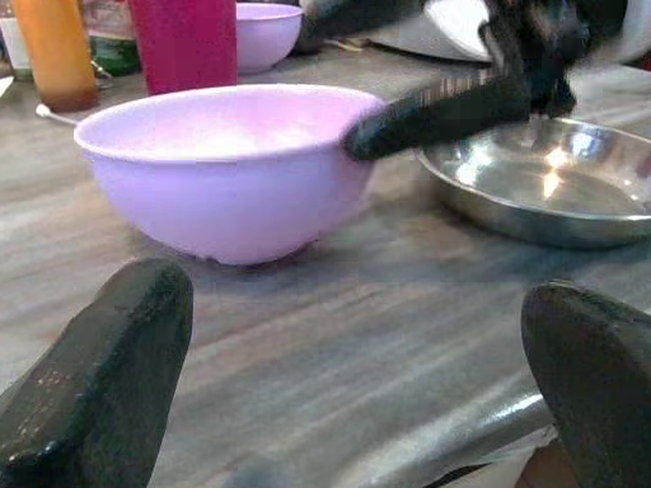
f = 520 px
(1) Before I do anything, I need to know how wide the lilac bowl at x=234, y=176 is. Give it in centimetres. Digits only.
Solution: 11.1
